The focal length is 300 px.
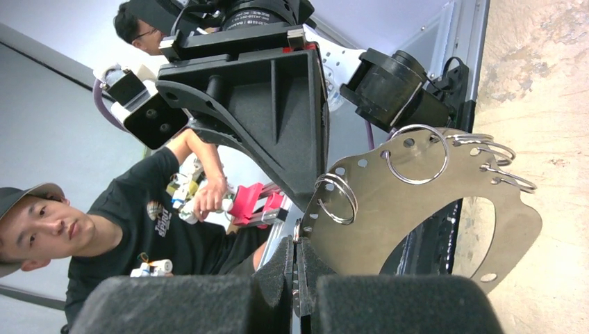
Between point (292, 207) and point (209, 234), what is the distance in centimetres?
50.9

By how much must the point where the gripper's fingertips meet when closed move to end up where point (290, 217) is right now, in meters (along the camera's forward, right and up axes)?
(0.630, -0.022, -0.093)

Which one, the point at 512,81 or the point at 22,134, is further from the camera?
the point at 22,134

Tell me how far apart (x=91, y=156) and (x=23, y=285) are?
92.6 centimetres

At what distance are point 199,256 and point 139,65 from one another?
38.24 inches

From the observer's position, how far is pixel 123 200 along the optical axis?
3.468 feet

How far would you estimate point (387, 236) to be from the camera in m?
0.16

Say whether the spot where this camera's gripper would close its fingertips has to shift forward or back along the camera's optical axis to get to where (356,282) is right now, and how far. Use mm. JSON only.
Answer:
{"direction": "back", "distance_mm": 114}

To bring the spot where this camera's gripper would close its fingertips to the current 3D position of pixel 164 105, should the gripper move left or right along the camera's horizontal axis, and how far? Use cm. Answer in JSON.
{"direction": "left", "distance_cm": 10.2}

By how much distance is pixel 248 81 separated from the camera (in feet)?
0.59

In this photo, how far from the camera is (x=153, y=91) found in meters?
0.22

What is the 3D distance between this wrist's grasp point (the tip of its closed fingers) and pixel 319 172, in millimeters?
28

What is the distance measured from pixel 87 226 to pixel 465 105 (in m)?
1.06

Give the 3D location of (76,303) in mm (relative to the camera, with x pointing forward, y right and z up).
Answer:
(909, -681, -404)

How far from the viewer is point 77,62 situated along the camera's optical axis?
6.477 ft

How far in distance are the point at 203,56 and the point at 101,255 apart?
102.9cm

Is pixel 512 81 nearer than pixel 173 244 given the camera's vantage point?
Yes

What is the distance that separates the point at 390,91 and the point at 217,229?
1009 millimetres

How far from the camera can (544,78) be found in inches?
12.50

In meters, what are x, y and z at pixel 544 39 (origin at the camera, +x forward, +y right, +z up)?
(0.340, 0.280, 0.150)

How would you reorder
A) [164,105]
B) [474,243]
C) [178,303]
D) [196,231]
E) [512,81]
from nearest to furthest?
1. [178,303]
2. [164,105]
3. [474,243]
4. [512,81]
5. [196,231]

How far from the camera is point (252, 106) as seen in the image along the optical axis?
17.5 cm

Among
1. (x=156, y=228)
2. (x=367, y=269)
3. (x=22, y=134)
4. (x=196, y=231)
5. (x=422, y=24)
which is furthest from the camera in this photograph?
(x=22, y=134)

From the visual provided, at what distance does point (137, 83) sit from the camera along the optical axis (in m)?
0.22

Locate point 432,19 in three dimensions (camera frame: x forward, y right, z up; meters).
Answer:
(0.591, 0.262, 0.300)

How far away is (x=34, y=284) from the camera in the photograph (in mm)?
1873
